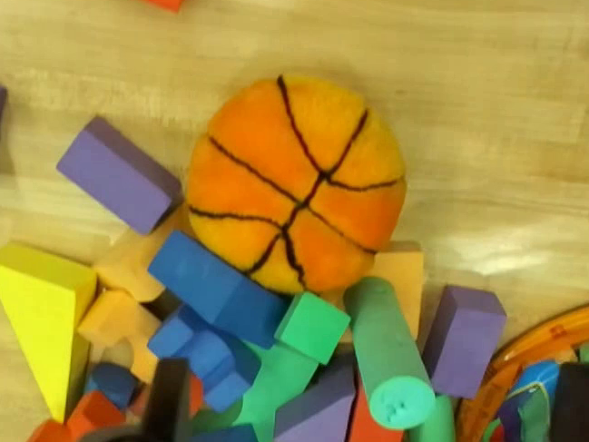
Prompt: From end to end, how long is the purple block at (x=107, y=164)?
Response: about 76 mm

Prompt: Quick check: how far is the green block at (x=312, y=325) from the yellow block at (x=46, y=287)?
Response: about 202 mm

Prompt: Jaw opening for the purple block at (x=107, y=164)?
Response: about 47 mm

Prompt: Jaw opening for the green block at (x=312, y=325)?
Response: about 40 mm

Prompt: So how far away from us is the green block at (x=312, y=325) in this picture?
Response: about 436 mm

